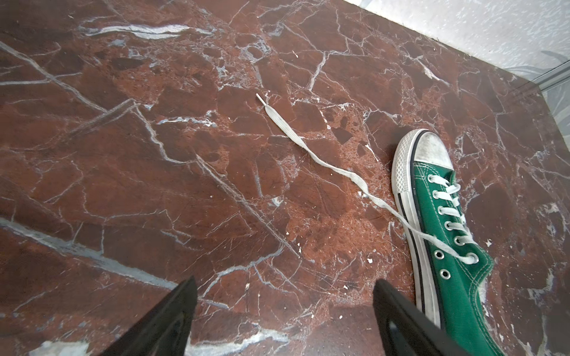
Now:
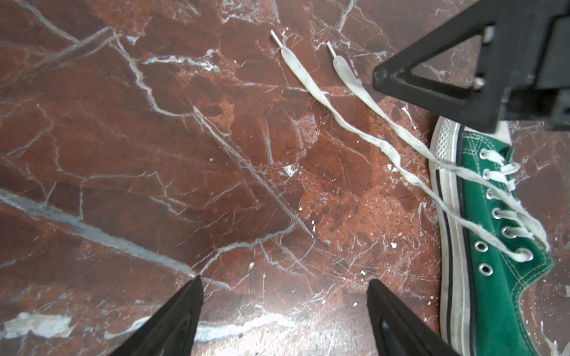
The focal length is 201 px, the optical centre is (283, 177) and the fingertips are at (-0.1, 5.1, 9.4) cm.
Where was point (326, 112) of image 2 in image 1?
[304, 152]
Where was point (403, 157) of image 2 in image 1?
[370, 184]
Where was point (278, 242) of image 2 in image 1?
[270, 264]
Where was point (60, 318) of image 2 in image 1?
[79, 345]
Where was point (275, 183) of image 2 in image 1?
[265, 213]
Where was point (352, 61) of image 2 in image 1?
[322, 111]
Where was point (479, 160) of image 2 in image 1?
[428, 183]
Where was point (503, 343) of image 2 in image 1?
[467, 339]
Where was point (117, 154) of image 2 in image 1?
[134, 196]
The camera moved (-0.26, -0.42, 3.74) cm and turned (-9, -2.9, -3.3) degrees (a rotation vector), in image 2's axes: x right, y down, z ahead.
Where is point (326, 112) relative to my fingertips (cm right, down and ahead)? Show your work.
Match in image 1: (304, 152)
Lens distortion: small
Corrected for the turn = (304, 152) rotated by (9, 2.9, 3.3) degrees = (318, 120)
Parallax in x = 318 - 326 = -8 px, too small to triangulate
Depth by eye: about 19.6 cm
Right of the camera: about 4.2 cm
Down from the camera: about -5.9 cm
From the fingertips = (right, down, depth) - fingertips = (4.2, -5.9, 19.6) - (-0.1, 5.1, 9.4) = (4.3, -11.0, 10.2) cm
Between the fingers? no
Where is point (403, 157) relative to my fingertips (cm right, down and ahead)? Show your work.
Match in image 1: (370, 184)
Lens distortion: small
Corrected for the turn = (370, 184) rotated by (9, 2.9, 3.3) degrees = (383, 158)
Parallax in x = 383 - 403 = -20 px
Pixels from centre = 383 - 283 = 100 px
Depth = (focal length * move right - pixels from centre * move ahead) / parallax = (201 * (-0.26) - 100 * 3.74) / (-20) = (-52.26 - 374) / (-20) = -426.26 / (-20) = 21.3 cm
Right of the camera = (x - centre x) * depth / focal length = (403 - 283) * 21.3 / 201 = 12.7 cm
Down from the camera = (y - centre y) * depth / focal length = (157 - 177) * 21.3 / 201 = -2.1 cm
From the fingertips = (right, down, depth) - fingertips = (12.7, -2.1, 21.3) - (-0.1, 5.1, 9.4) = (12.8, -7.2, 11.9) cm
Between the fingers? no
